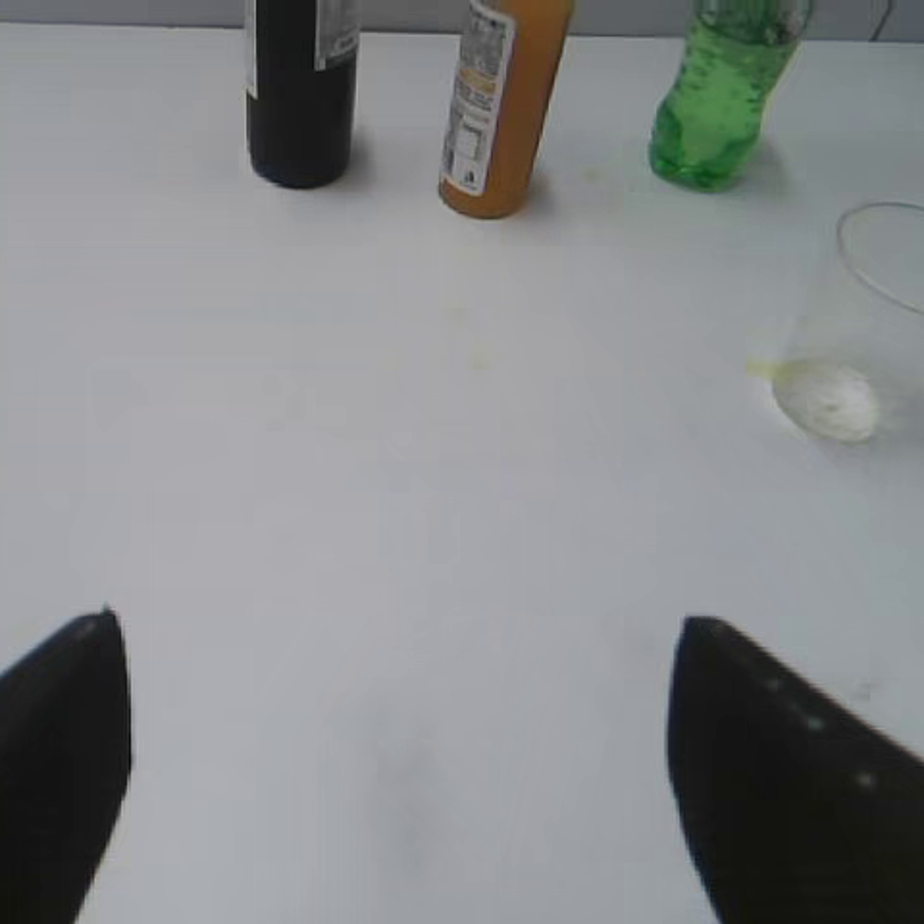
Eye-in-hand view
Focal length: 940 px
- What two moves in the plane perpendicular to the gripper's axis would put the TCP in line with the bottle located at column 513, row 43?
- right: 2.3 in and up: 3.2 in
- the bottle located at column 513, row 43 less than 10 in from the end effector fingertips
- no
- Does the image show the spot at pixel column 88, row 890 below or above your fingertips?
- below
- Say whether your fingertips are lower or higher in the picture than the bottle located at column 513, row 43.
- lower
